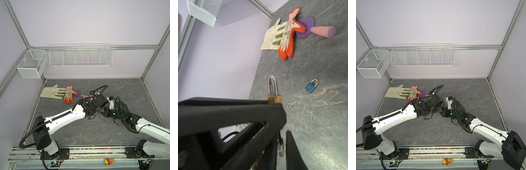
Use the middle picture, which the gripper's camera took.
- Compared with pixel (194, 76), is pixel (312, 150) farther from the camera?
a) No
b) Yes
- a) No
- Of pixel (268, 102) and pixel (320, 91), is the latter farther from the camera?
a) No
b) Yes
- b) Yes
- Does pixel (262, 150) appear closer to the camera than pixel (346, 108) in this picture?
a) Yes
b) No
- a) Yes
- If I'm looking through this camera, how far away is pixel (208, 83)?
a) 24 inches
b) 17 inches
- a) 24 inches
